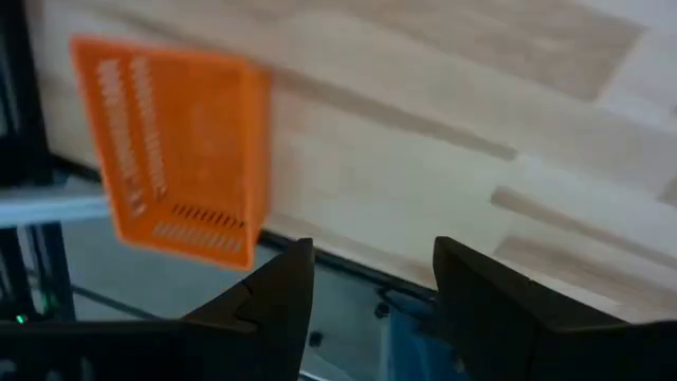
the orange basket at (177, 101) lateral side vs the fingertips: left
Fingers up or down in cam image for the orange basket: up
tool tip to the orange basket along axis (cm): 18
